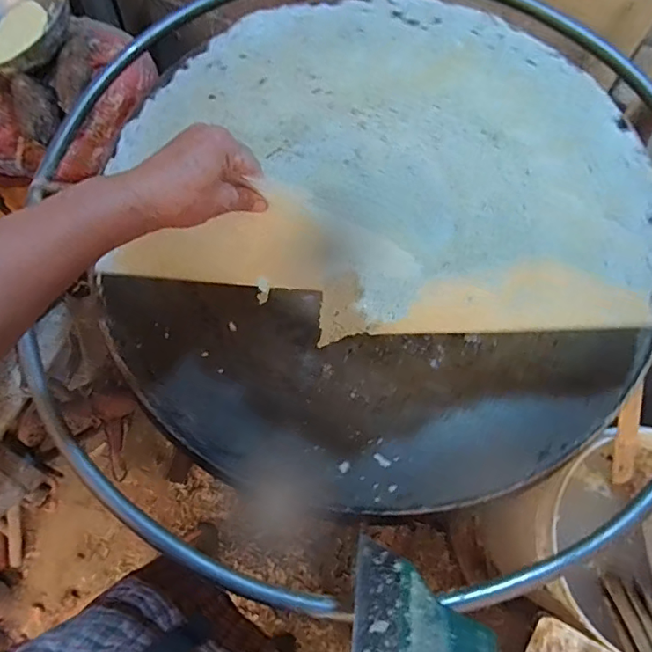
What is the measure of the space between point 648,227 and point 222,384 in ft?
1.614

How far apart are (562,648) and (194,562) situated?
43.7 centimetres

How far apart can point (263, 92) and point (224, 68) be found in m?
0.065

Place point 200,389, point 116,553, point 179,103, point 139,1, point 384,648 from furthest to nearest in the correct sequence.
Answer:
point 116,553, point 139,1, point 179,103, point 200,389, point 384,648

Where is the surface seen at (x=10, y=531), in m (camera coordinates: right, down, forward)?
(-0.705, 0.461, 1.089)

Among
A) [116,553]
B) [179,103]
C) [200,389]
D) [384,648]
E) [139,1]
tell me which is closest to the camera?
[384,648]

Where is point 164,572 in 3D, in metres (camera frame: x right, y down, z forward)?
(-0.262, 0.400, 0.797)

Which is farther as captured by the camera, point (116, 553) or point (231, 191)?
point (116, 553)

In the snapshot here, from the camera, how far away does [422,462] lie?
0.484m

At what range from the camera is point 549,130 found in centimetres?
60.6

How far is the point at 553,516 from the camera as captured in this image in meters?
0.634

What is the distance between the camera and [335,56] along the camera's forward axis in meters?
0.640

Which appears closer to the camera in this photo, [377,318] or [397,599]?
[397,599]

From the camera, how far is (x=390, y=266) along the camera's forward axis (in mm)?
546

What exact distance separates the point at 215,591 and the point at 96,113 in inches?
31.42

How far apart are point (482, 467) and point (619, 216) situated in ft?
1.068

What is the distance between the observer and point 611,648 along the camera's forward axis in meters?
0.583

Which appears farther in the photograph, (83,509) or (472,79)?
(83,509)

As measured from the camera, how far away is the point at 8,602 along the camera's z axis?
116.6 centimetres

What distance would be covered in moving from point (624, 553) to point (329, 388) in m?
0.506

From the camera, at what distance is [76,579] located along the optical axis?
1.215 meters

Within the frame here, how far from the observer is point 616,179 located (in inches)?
23.14

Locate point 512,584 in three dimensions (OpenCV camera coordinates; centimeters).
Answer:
(17.0, 23.7, 46.2)
